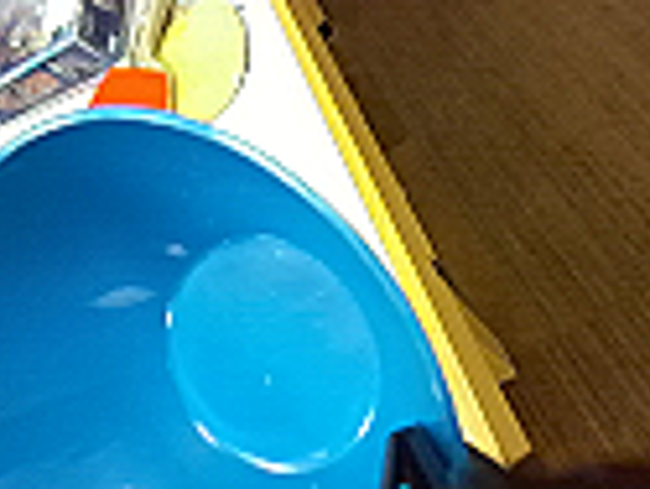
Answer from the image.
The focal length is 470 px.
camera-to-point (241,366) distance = 18.0 cm
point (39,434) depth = 17.5 cm
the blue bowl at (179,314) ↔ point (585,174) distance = 103.0 cm
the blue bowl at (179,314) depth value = 19.3 cm
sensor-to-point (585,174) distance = 99.2 cm
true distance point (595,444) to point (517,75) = 84.4 cm
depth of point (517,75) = 113.1 cm
